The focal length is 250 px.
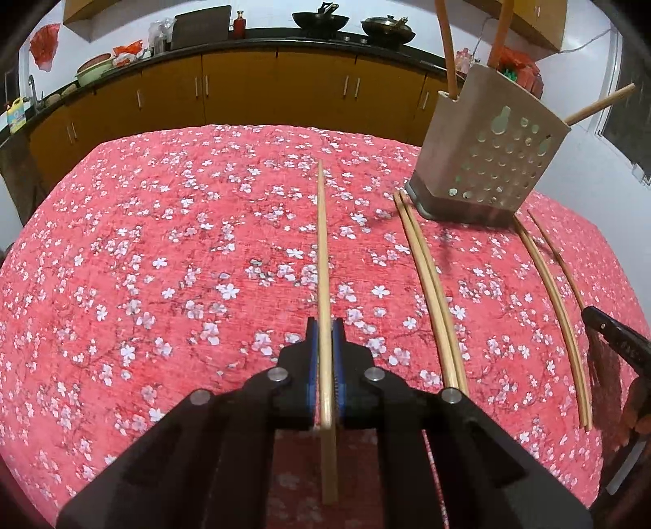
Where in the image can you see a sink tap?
(31, 84)

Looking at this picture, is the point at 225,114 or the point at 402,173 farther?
the point at 225,114

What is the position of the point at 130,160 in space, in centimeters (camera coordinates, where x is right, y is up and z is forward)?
(-24.5, 13.2, 22.4)

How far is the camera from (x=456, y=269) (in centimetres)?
17.5

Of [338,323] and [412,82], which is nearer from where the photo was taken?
[338,323]

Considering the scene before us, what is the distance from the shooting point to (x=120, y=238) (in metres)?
0.150

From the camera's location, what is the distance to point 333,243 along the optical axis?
0.174 meters

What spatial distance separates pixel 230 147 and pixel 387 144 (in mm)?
204

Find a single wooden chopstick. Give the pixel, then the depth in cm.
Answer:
[322, 243], 16.4 cm

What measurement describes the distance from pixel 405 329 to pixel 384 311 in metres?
0.017

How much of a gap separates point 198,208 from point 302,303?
0.389 ft

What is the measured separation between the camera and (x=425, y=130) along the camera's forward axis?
47.61 inches

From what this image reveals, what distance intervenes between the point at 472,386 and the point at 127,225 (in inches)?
10.96

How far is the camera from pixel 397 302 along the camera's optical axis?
151 mm

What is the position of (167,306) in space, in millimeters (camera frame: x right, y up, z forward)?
(-92, -24, 125)

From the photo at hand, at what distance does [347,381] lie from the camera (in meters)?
0.075

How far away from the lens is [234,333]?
0.123 m

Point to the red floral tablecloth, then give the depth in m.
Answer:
[162, 265], 0.142 m

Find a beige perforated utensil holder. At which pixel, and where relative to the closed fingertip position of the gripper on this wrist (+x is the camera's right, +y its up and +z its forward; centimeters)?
(488, 154), offset (13.5, 12.6, 2.8)

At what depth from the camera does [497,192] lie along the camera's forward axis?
192 millimetres

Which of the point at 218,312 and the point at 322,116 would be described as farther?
the point at 322,116
